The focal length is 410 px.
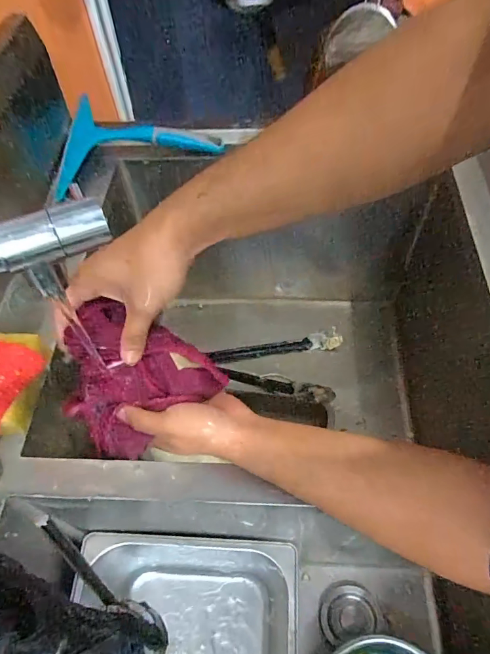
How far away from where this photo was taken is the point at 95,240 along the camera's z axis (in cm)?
26.6

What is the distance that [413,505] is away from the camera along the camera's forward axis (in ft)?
0.914

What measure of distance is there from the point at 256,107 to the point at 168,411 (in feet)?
3.690

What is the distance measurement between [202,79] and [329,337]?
77.0 centimetres

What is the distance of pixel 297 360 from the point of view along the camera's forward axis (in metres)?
0.834

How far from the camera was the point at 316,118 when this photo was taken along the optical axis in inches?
12.53

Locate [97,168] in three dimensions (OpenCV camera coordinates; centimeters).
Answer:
(-22.5, -21.6, 69.8)

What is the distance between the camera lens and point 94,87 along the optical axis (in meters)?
1.043

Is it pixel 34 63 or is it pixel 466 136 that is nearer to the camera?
pixel 466 136

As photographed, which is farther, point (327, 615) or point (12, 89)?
point (12, 89)

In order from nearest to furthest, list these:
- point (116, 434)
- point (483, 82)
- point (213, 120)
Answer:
point (483, 82), point (116, 434), point (213, 120)

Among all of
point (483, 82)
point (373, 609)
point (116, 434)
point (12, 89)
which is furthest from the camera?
point (12, 89)

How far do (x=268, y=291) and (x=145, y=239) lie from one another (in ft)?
1.980

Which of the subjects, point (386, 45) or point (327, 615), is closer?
point (386, 45)

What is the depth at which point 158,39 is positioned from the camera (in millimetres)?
1131

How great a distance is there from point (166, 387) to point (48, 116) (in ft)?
1.661

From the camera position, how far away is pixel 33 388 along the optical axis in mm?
401

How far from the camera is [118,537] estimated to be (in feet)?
1.503

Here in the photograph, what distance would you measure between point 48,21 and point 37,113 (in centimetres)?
39.1

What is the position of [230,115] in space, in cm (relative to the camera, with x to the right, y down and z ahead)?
(-4.0, -53.0, 128.7)

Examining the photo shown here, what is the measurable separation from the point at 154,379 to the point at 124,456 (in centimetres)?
8.5

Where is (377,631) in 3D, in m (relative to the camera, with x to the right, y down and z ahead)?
(0.185, 0.430, 0.479)

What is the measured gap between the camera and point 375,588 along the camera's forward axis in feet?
1.715
